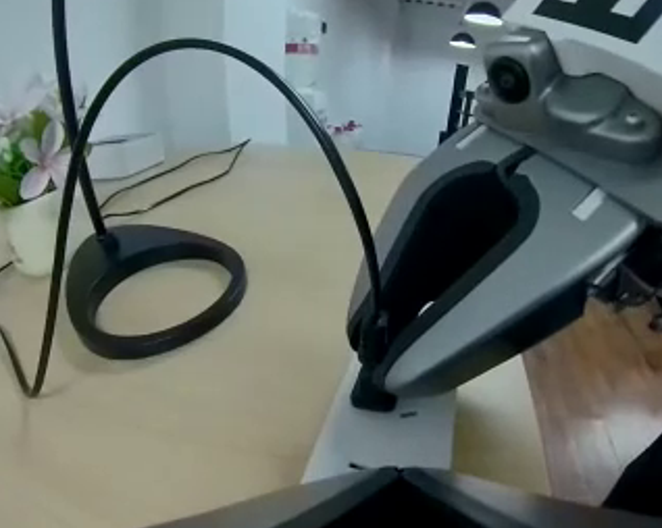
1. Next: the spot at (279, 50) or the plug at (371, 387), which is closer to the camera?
The plug at (371, 387) is closer to the camera.
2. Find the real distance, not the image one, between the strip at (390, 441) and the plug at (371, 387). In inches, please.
Around 0.9 in, point to point.
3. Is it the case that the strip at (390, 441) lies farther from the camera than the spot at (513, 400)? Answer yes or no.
No
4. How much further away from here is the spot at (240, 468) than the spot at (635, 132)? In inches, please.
Around 2.0 in deeper.
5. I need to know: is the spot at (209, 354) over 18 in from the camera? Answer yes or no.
No
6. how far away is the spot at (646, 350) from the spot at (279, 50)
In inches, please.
That's roughly 86.8 in.
